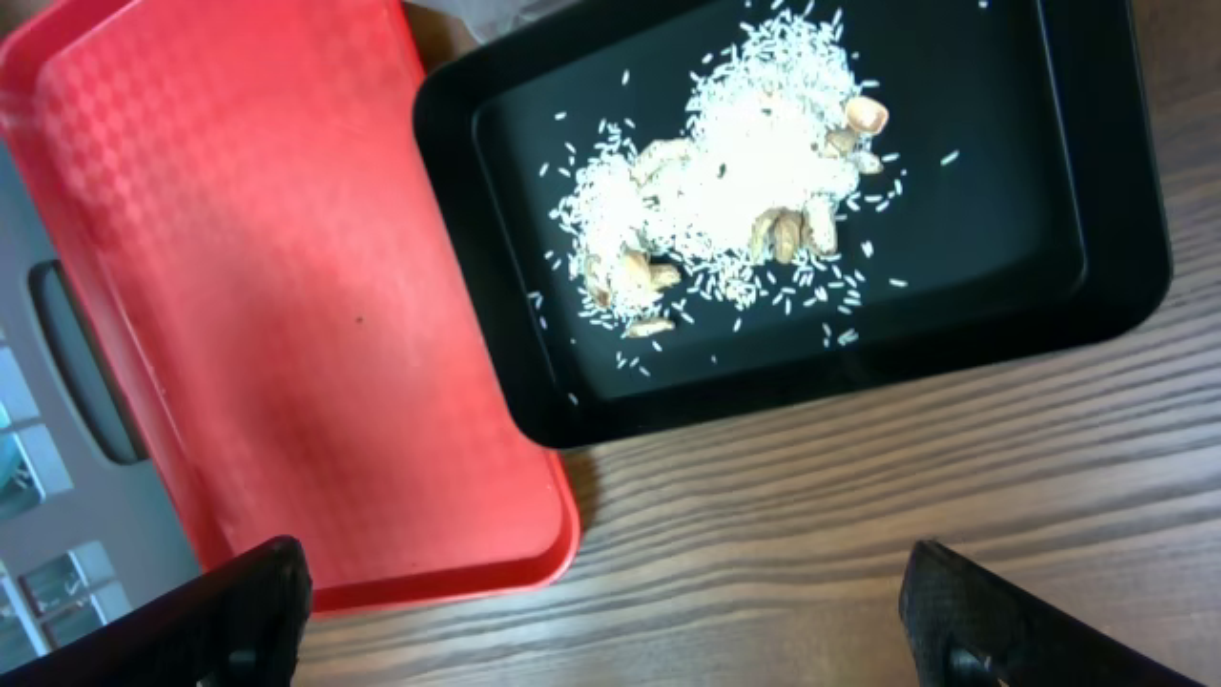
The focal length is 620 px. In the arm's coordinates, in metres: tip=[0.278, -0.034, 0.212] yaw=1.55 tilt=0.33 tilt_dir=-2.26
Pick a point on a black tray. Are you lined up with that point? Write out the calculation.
Black tray: at (1019, 237)
Going straight down, the gripper lands at: (724, 315)
Error right in the picture ≈ 0.122 m
Error up in the picture ≈ 0.041 m
Picture right, in the arm's axes = (cos(yaw), sin(yaw)) = (cos(1.55), sin(1.55)) = (0.021, 1.000)
Picture up, in the arm's axes = (-sin(yaw), cos(yaw)) = (-1.000, 0.021)
Move = error right * picture right + error up * picture up = 0.122 * (0.021, 1.000) + 0.041 * (-1.000, 0.021) = (-0.038, 0.123) m
New position = tip + move = (0.278, -0.034) + (-0.038, 0.123) = (0.240, 0.089) m
Length of the move = sqrt((-0.038)^2 + 0.123^2) = 0.129 m
Lined up (within 0.02 m)? 0.129 >= 0.02, so no
